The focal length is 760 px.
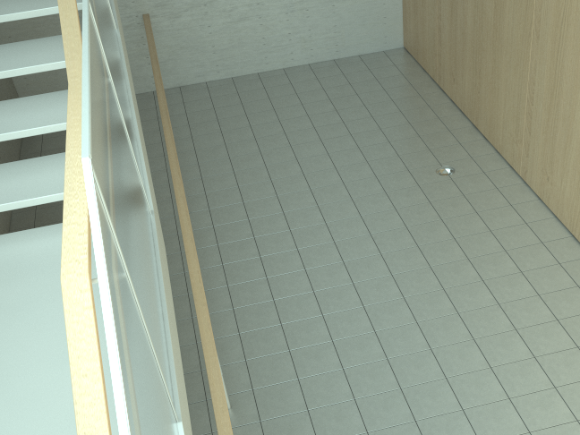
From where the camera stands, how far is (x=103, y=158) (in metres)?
2.53

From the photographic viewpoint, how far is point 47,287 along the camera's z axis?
364 cm

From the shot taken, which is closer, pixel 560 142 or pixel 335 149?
pixel 560 142

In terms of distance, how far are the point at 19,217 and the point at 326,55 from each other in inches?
174

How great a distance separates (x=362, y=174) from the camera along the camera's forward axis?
299 inches

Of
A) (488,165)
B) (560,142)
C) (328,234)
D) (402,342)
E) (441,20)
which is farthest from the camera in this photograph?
(441,20)

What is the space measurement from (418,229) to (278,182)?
5.37 ft

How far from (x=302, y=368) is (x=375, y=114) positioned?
415cm

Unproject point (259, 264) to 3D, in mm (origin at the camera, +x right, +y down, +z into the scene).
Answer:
(-258, 395, 6487)

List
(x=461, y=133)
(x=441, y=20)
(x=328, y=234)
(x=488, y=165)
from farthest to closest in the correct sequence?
(x=441, y=20) → (x=461, y=133) → (x=488, y=165) → (x=328, y=234)

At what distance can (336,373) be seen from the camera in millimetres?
5192

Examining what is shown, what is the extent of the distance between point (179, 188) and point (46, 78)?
4499mm

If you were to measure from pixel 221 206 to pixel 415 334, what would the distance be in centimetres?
265

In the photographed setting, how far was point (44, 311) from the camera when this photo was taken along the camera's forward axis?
3486 mm

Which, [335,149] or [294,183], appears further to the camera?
[335,149]

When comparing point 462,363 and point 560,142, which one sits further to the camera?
point 560,142

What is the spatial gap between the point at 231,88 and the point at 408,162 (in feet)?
9.73

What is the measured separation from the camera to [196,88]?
32.6ft

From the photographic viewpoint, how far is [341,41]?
10155mm

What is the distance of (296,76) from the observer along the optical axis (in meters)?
9.90

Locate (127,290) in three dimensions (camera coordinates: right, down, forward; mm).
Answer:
(-470, 214, 2262)

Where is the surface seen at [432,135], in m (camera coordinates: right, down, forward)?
(1.47, -0.82, 8.14)

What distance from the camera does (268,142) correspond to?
8441 millimetres
